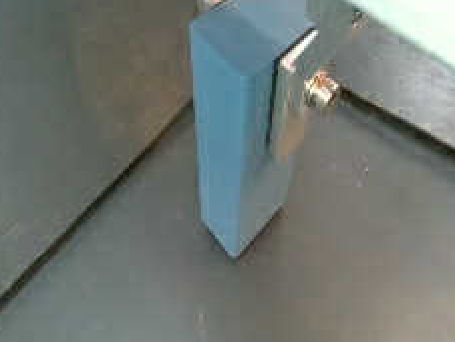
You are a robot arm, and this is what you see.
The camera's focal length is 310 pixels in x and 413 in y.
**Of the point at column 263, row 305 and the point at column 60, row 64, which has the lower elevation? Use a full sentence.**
The one that's lower is the point at column 263, row 305.

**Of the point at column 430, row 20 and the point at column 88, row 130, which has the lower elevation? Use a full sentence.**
The one that's lower is the point at column 88, row 130.

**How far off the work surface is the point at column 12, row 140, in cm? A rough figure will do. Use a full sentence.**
Relative to the work surface, the height of the point at column 12, row 140 is 5 cm.

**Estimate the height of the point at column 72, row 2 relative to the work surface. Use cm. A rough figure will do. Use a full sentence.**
The point at column 72, row 2 is 7 cm above the work surface.

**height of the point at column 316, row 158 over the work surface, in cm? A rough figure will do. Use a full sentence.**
Relative to the work surface, the height of the point at column 316, row 158 is 0 cm.

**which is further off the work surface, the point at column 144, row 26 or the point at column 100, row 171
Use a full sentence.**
The one that's higher is the point at column 144, row 26.

